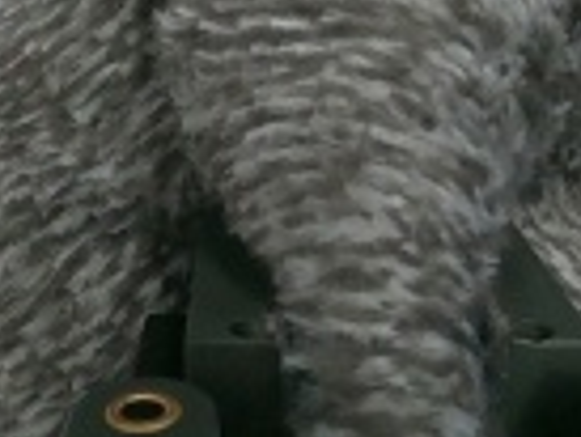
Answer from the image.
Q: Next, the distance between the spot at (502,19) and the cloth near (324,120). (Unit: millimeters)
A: 22 millimeters.
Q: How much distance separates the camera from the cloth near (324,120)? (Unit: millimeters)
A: 85 millimeters.
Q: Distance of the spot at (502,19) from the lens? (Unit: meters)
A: 0.091 meters.
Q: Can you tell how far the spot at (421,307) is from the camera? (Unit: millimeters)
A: 78 millimeters.
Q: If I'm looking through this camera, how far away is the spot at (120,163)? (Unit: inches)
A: 3.9 inches.
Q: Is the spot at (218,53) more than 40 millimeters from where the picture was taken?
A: Yep.
